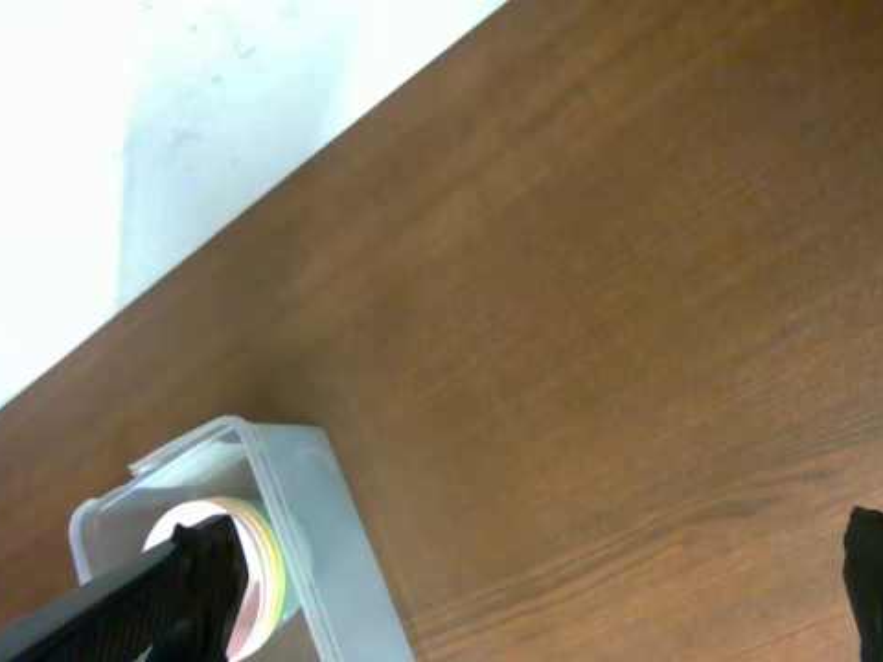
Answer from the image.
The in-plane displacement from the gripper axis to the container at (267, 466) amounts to 17.8 cm left and 17.8 cm down.
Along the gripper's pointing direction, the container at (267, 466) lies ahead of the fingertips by 25.1 cm.
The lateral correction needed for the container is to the left.
